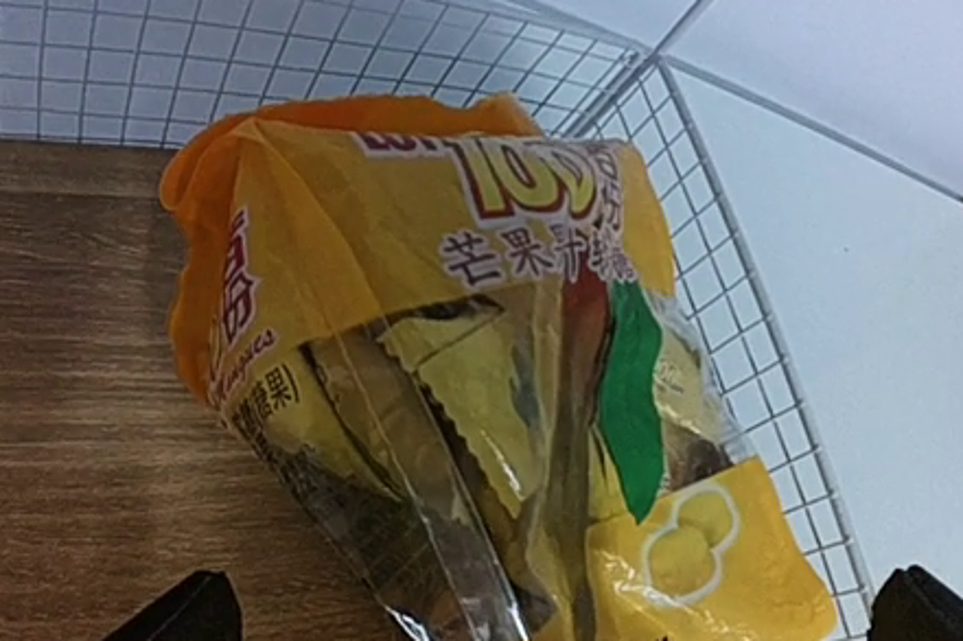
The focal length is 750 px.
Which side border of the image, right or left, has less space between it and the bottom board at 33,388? left
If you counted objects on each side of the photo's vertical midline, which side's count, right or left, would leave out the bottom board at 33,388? right
